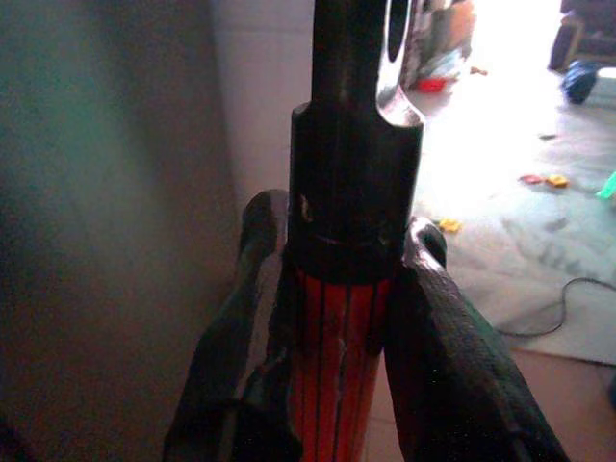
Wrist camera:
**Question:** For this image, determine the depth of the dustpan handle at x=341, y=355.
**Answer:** 0.084 meters.

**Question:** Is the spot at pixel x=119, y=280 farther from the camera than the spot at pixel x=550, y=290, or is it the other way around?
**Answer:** The spot at pixel x=550, y=290.

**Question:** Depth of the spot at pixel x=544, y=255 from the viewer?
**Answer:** 1.306 meters.

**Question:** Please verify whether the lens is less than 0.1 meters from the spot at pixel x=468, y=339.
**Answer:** Yes.

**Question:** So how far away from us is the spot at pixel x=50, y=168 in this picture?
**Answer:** 0.371 meters.

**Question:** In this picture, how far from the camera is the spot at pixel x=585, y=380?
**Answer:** 0.925 meters.

